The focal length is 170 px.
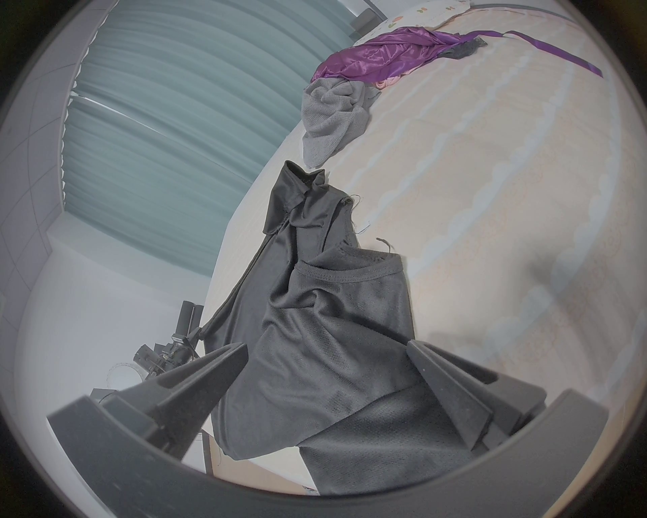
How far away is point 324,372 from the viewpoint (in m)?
0.14

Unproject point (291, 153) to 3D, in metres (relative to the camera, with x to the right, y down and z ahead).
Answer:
(-0.124, -0.410, 0.612)

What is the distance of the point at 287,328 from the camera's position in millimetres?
203

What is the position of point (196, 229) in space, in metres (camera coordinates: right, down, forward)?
(-1.451, -0.349, 1.728)

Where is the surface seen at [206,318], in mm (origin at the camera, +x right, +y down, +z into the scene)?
(-534, 270, 688)

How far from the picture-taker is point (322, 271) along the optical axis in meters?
0.17

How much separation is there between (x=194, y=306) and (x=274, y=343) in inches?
97.11

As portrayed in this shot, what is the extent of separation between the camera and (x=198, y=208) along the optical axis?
1.55 meters

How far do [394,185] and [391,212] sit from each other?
3.5 cm

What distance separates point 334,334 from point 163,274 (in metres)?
2.73

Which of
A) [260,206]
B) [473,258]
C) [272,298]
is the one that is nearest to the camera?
[473,258]

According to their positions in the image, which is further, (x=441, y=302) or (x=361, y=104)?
(x=361, y=104)

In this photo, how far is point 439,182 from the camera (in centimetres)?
13.3

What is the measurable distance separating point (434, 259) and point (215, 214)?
203.8 cm

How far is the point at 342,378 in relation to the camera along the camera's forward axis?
0.410 feet

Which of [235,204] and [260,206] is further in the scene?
[235,204]

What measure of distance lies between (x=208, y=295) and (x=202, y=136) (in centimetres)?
129.6

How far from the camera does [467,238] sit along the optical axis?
0.339 ft

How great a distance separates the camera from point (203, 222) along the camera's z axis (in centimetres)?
168.8

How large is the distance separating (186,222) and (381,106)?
2.14 metres

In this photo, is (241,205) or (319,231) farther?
(241,205)

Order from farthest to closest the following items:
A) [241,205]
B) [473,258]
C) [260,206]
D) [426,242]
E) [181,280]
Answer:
1. [181,280]
2. [241,205]
3. [260,206]
4. [426,242]
5. [473,258]

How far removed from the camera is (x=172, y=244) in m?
1.78
